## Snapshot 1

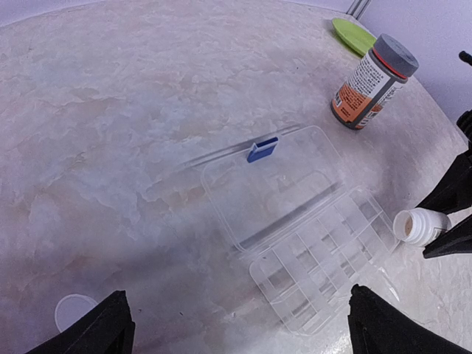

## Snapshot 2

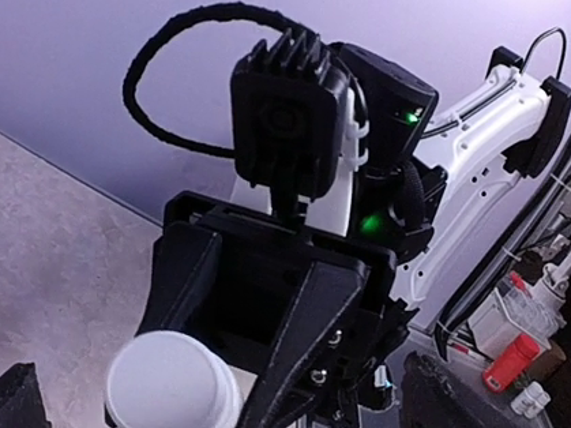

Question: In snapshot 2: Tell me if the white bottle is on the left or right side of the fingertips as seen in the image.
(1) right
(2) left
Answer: 2

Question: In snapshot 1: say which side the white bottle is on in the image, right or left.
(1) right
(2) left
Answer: 1

